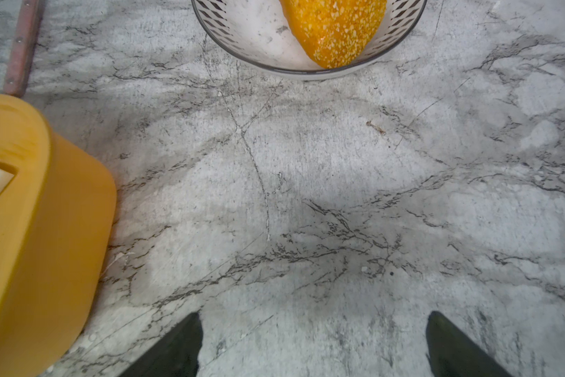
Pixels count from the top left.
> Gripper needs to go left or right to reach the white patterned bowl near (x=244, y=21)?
Left
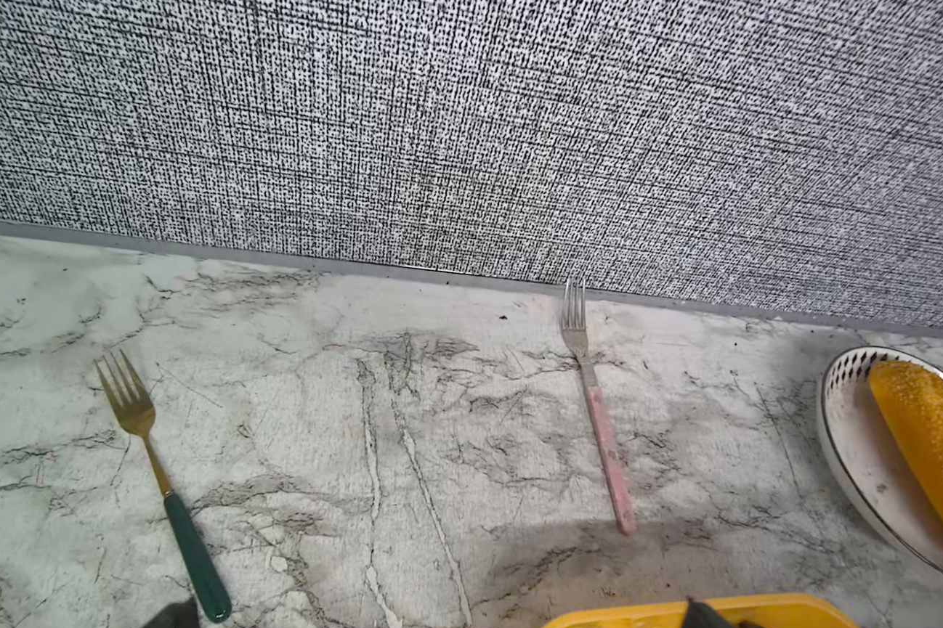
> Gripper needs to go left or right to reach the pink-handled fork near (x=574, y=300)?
Right
